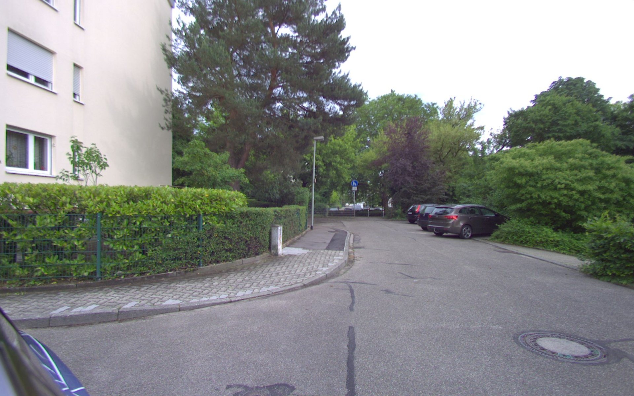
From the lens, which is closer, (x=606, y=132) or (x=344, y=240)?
(x=344, y=240)

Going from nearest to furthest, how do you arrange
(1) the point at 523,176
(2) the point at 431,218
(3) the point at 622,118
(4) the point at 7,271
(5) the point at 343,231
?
1. (4) the point at 7,271
2. (1) the point at 523,176
3. (2) the point at 431,218
4. (5) the point at 343,231
5. (3) the point at 622,118

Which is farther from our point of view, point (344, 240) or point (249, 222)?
point (344, 240)

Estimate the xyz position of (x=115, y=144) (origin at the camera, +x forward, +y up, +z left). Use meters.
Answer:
(14.23, 2.19, 8.50)

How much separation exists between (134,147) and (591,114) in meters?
35.4

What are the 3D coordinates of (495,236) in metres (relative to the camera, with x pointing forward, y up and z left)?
(13.90, -1.61, -7.75)

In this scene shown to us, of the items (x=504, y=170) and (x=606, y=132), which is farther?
(x=606, y=132)

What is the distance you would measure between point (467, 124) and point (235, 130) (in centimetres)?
3116

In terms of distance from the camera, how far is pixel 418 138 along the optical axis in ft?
94.3

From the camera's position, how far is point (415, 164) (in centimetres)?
2815

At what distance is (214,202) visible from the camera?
6.84 meters

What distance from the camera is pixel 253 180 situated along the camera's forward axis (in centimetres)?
1962

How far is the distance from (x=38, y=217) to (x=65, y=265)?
0.87 meters

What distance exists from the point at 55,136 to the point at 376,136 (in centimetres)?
3952

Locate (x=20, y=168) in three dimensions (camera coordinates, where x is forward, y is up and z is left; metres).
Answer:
(10.55, 0.88, 9.33)

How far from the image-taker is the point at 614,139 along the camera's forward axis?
29609 millimetres

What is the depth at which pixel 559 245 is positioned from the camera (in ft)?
40.7

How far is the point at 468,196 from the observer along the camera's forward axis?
24.1 metres

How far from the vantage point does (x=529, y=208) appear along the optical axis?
43.7 feet

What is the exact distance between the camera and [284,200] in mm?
18460

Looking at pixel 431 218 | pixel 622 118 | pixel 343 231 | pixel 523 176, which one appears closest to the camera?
pixel 523 176

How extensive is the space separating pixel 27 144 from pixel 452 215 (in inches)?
622

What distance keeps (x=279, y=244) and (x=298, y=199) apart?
7170mm
